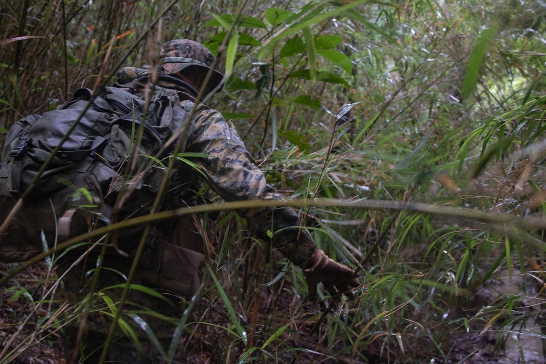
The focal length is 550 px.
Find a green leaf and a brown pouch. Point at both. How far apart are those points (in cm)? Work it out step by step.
Green leaf: pixel (476, 62), depth ≈ 83.0 cm
Brown pouch: pixel (179, 257), depth ≈ 147.6 cm
Difference in the image plane ≈ 67.4 cm
Depth difference = 147.6 − 83.0 = 64.6 cm
Straight-line distance = √(difference in the image plane² + depth difference²) = √(67.4² + 64.6²) = 93.4 cm
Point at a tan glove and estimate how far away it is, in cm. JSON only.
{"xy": [330, 276], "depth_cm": 144.6}
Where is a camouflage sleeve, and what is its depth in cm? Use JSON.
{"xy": [246, 185], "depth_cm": 137.1}
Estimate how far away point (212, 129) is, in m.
1.41
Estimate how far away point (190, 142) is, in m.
1.42
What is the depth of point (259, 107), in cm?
210.9
